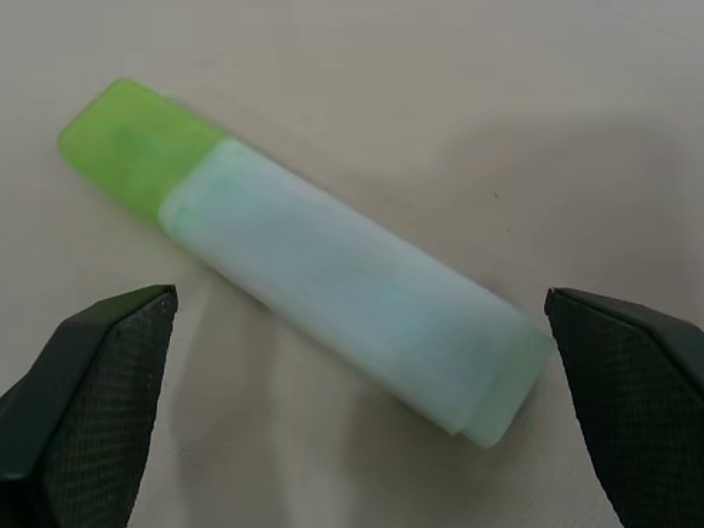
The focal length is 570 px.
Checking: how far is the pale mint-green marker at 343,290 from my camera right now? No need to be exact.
It's roughly 102 millimetres from the lens.
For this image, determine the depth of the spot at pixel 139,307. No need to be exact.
The spot at pixel 139,307 sits about 86 millimetres away.
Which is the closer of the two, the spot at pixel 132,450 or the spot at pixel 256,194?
The spot at pixel 132,450 is closest.
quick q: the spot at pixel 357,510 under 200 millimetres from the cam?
yes
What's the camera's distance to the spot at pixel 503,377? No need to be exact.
Maybe 95 millimetres.
